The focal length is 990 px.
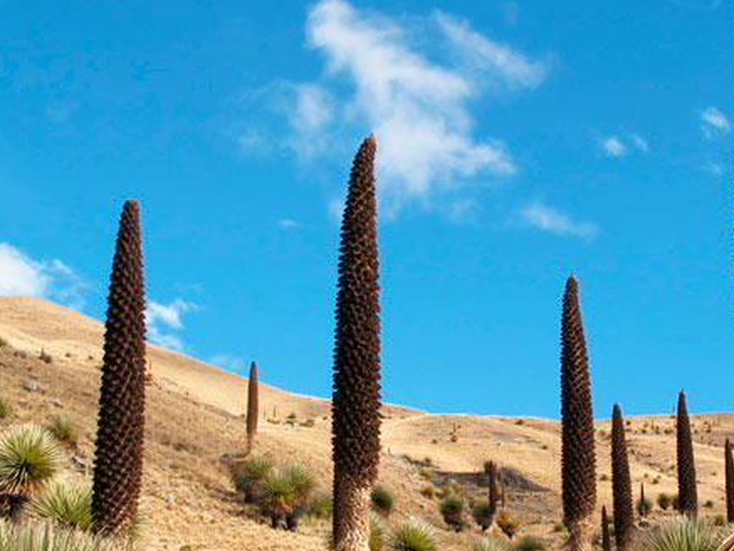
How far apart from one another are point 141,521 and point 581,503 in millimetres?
9537

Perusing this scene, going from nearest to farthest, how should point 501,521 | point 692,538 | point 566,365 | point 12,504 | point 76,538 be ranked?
1. point 76,538
2. point 692,538
3. point 566,365
4. point 12,504
5. point 501,521

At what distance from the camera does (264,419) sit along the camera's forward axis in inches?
2963

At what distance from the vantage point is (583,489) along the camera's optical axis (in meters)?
15.4

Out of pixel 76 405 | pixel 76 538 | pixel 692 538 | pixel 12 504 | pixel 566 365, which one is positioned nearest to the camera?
pixel 76 538

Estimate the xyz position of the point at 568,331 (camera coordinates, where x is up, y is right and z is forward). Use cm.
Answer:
(-97, 348, 1674)

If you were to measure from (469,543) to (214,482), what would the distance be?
10.8 m

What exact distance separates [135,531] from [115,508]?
1305 mm

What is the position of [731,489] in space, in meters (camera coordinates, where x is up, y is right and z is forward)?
(-7.89, 13.37, 34.97)

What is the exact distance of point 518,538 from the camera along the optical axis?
4461 cm

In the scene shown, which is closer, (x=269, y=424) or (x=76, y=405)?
(x=76, y=405)

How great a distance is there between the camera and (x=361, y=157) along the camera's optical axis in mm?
15181

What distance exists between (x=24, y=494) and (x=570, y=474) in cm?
1176

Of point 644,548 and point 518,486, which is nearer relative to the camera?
point 644,548

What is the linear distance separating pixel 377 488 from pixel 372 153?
100ft

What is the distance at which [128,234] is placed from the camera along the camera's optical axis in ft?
50.2

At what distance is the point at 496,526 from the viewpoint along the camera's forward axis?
46.4 m

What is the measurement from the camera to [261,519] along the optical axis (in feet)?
109

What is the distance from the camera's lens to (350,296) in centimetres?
1416

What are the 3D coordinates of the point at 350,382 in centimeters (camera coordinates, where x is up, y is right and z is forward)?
(-148, -22, 1373)

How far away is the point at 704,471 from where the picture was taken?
2932 inches

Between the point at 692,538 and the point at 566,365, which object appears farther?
the point at 566,365

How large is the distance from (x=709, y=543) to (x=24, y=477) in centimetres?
1413
